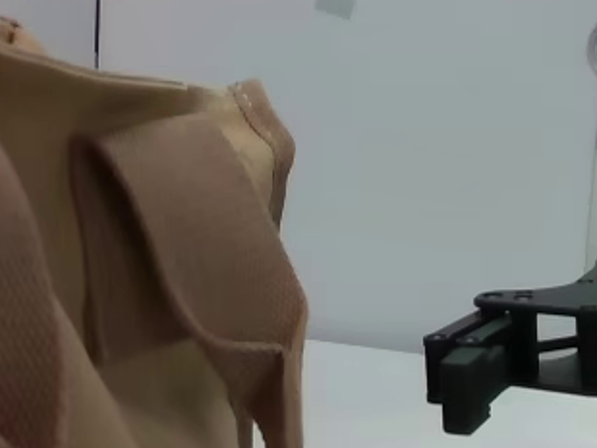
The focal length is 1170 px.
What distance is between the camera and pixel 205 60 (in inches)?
38.79

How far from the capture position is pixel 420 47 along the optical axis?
2.989ft

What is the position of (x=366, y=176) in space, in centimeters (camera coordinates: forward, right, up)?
(94.4, 5.4, 3.8)

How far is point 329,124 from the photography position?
95.0cm

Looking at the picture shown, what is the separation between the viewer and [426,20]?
0.91m

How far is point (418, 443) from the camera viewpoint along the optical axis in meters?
0.69

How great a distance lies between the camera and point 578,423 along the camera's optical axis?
735 millimetres

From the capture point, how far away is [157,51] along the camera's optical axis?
3.285ft

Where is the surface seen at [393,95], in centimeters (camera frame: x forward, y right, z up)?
(92.5, 7.5, 10.2)

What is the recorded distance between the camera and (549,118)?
879 mm

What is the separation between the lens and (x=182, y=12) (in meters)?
0.99

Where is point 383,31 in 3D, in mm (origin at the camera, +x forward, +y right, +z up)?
(921, 67, 151)

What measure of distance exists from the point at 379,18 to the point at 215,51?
0.15 m
